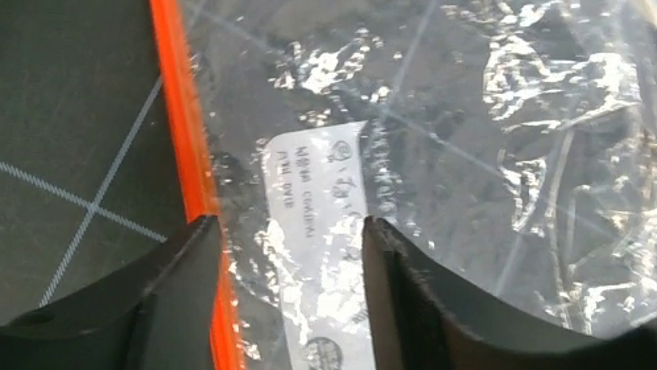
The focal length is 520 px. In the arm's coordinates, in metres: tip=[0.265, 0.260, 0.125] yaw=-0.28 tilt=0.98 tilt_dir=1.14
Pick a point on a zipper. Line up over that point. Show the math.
Zipper: at (181, 103)
Spot straight below the gripper: (245, 224)
Gap right in the image: about -0.032 m
Gap up in the image: about 0.056 m
Image right, in the arm's axes = (cos(yaw), sin(yaw)) = (cos(-0.28), sin(-0.28)) = (0.961, -0.276)
Image up, in the arm's axes = (-sin(yaw), cos(yaw)) = (0.276, 0.961)
Move = gap right * image right + gap up * image up = -0.032 * (0.961, -0.276) + 0.056 * (0.276, 0.961) = (-0.015, 0.063) m
Target = tip + move = (0.265, 0.260) + (-0.015, 0.063) = (0.250, 0.323) m
Distance to move = sqrt((-0.015)^2 + 0.063^2) = 0.065 m
Lined up to begin with (within 0.02 m)? 0.065 >= 0.02, so no
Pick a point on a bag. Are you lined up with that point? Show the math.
Bag: at (442, 77)
Spot straight below the gripper: (245, 224)
Gap right in the image: about 0.107 m
Gap up in the image: about 0.080 m
Image right, in the arm's axes = (cos(yaw), sin(yaw)) = (cos(-0.28), sin(-0.28)) = (0.961, -0.276)
Image up, in the arm's axes = (-sin(yaw), cos(yaw)) = (0.276, 0.961)
Move = gap right * image right + gap up * image up = 0.107 * (0.961, -0.276) + 0.080 * (0.276, 0.961) = (0.125, 0.047) m
Target = tip + move = (0.265, 0.260) + (0.125, 0.047) = (0.390, 0.307) m
Distance to move = sqrt(0.125^2 + 0.047^2) = 0.134 m
Lined up (within 0.02 m)? 0.134 >= 0.02, so no
